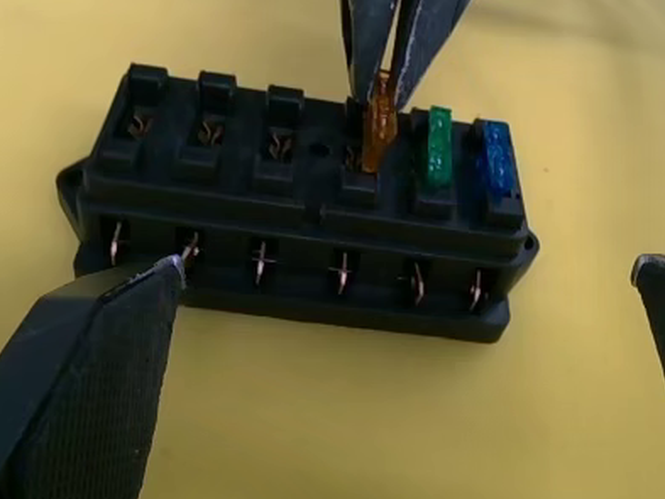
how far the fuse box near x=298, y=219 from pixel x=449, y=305 39 mm
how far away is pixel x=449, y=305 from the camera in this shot 146 mm
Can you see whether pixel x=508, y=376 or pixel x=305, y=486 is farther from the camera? Pixel x=508, y=376
